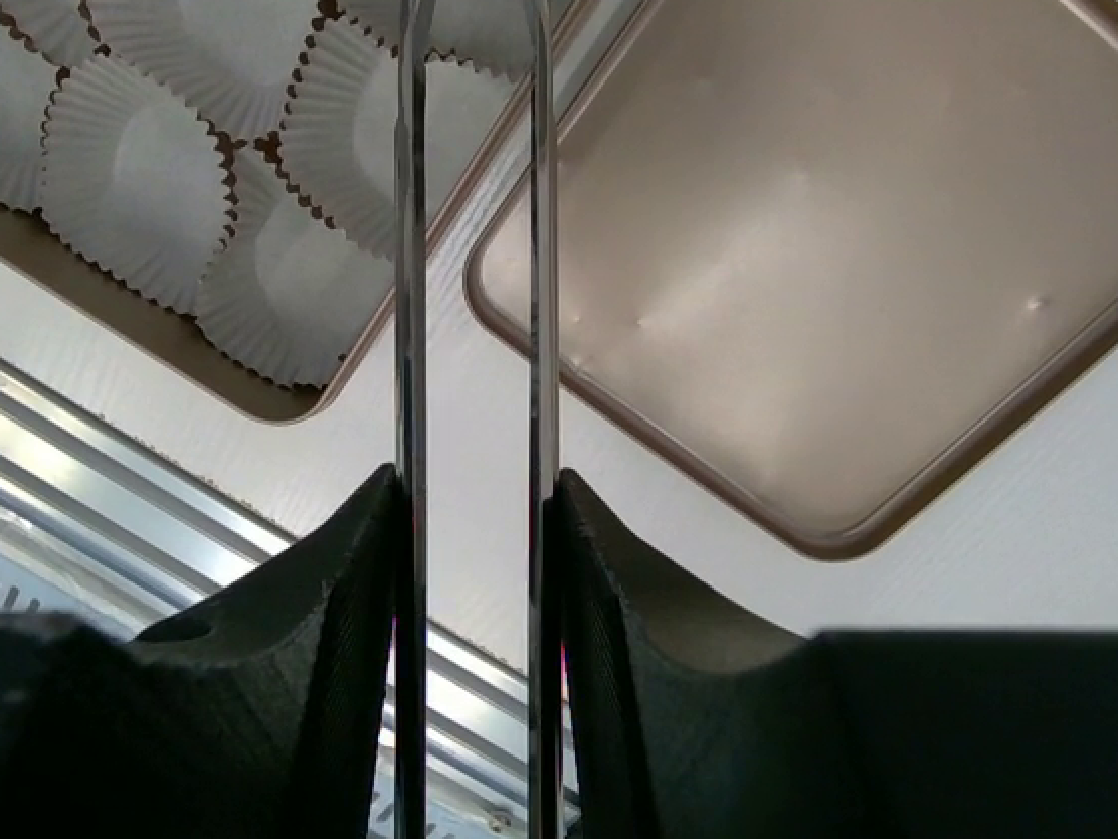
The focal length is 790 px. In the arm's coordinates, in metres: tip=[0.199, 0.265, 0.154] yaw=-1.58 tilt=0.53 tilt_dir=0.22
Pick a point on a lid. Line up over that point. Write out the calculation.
Lid: at (813, 250)
Spot straight below the gripper: (537, 303)
Error right in the image ≈ 0.090 m
Error up in the image ≈ 0.022 m
Image right, in the arm's axes = (cos(yaw), sin(yaw)) = (cos(-1.58), sin(-1.58)) = (-0.009, -1.000)
Image up, in the arm's axes = (-sin(yaw), cos(yaw)) = (1.000, -0.009)
Move = error right × image right + error up × image up = 0.090 × (-0.009, -1.000) + 0.022 × (1.000, -0.009) = (0.021, -0.090) m
Goal = tip + move = (0.199, 0.265) + (0.021, -0.090) = (0.220, 0.175) m
Distance to move = √(0.021² + (-0.090)²) = 0.092 m
Already lined up (within 0.02 m)? 0.092 ≥ 0.02, so no
